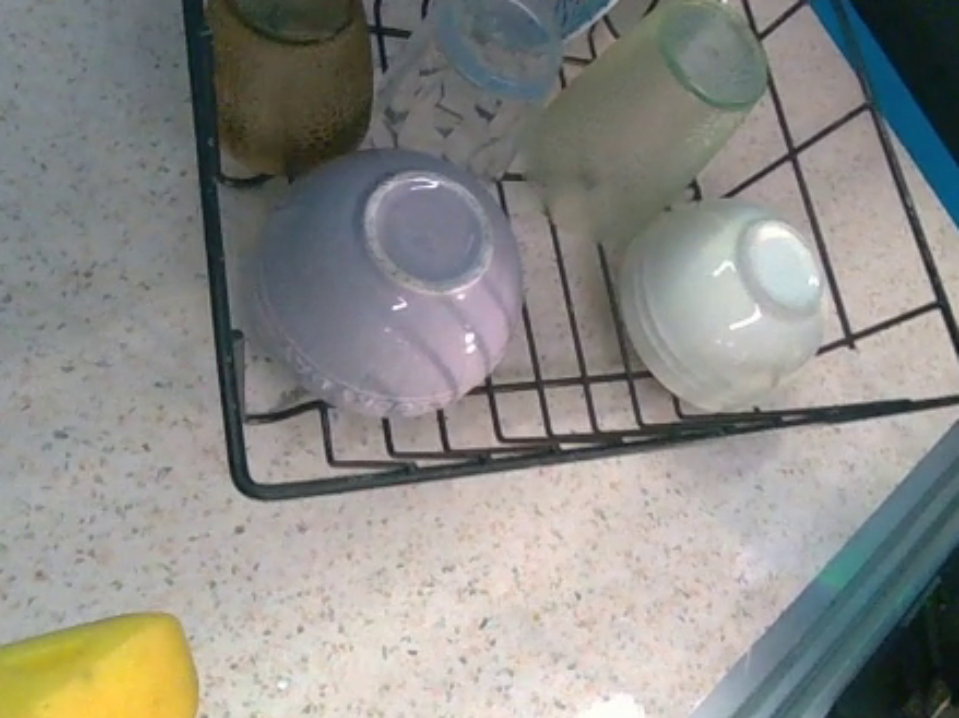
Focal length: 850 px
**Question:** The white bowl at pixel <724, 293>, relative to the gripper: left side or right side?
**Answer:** I'm going with right.

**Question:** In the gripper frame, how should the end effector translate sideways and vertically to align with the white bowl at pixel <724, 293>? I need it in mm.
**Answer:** Move the gripper 51 mm right and 83 mm down.

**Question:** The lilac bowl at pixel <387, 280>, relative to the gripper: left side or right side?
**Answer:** I'm going with left.

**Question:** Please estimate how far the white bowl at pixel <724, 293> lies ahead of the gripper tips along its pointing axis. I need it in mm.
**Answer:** About 302 mm, forward only.

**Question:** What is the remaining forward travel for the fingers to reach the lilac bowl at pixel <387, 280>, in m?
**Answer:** 0.219 m more.

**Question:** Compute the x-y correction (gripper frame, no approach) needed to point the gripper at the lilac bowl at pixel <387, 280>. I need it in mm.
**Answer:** The in-plane displacement from the gripper axis to the lilac bowl at pixel <387, 280> amounts to 83 mm left and 44 mm down.

